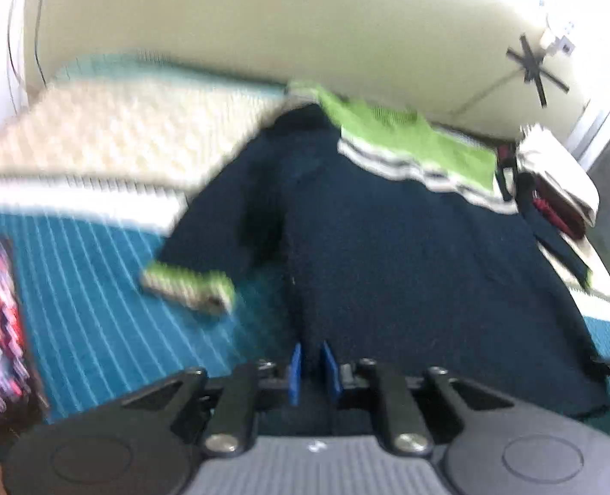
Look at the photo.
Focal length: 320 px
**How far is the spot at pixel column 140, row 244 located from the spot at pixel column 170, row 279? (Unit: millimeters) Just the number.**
45

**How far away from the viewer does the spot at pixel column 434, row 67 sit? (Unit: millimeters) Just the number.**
471

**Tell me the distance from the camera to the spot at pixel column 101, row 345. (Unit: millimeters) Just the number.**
155

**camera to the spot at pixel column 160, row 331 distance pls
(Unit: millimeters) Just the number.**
173

